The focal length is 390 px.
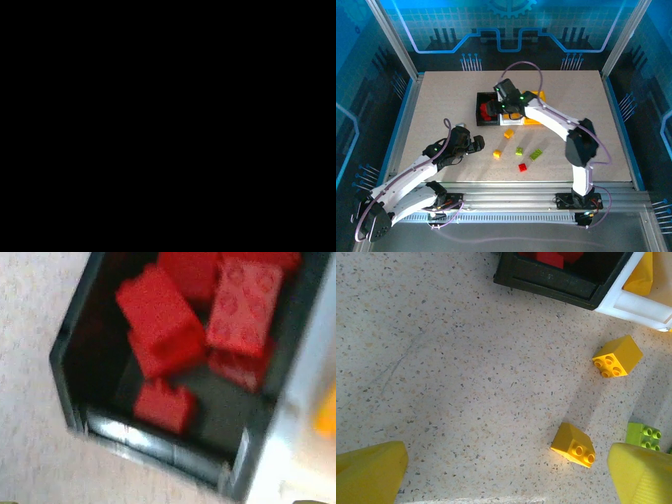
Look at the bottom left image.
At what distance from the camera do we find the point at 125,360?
10.69 inches

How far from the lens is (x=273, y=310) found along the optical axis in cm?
21.4

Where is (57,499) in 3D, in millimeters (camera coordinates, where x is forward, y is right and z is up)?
(277, -80, -88)

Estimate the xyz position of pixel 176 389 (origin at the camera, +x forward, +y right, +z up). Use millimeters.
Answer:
(236, 5, -7)

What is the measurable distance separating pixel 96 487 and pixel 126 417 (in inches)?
2.81

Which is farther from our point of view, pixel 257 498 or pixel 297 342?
pixel 257 498

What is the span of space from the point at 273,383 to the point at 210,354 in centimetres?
7.1

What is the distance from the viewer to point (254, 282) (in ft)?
0.703

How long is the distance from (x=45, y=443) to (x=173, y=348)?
0.422 ft

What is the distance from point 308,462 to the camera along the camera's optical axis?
235 mm

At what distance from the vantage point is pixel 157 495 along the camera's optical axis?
25.8 cm

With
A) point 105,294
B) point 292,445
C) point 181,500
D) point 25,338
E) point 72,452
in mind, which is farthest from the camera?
point 25,338

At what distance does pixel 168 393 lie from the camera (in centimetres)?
23.4

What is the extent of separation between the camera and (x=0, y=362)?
1.023 feet

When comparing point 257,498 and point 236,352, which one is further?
point 236,352

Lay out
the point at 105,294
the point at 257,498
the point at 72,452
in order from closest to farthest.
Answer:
the point at 257,498
the point at 105,294
the point at 72,452

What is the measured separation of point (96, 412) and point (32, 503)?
0.344 ft

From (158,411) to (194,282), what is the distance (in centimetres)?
8.3

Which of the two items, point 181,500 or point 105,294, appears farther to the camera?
point 181,500

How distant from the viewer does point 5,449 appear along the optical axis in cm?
29.6

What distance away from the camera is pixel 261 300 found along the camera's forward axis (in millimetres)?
212

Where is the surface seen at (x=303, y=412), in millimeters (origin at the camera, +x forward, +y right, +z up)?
(169, 58, -15)

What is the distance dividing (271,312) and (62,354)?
0.116 m
